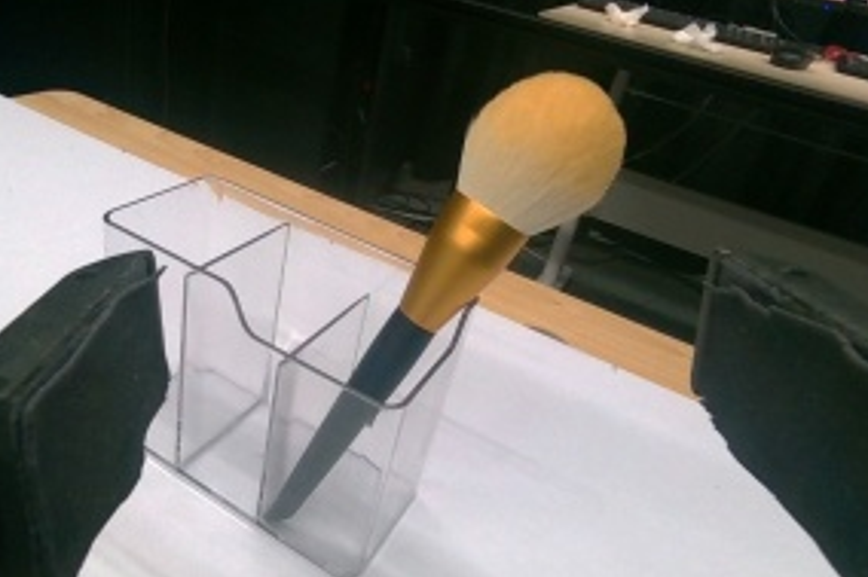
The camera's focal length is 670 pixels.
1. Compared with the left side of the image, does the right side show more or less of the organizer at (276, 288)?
Less
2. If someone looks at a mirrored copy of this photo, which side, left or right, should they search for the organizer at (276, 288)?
Right
